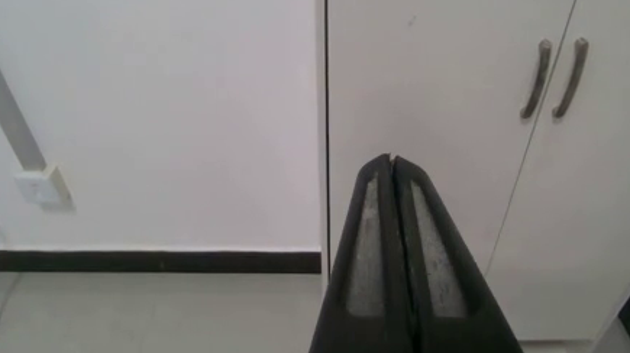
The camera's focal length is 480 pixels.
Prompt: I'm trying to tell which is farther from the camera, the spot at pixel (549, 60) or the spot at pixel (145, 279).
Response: spot at pixel (145, 279)

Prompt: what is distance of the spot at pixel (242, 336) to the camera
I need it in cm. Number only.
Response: 101.4

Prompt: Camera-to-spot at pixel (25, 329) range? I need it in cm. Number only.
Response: 105.8

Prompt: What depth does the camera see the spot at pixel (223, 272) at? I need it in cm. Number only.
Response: 112.9

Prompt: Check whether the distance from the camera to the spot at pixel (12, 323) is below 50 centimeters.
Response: No.

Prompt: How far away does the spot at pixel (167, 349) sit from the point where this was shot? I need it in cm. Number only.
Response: 100.0

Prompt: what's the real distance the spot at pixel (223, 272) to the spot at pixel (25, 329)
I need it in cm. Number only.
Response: 42.6

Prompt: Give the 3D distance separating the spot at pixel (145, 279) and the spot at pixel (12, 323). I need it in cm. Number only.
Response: 27.9

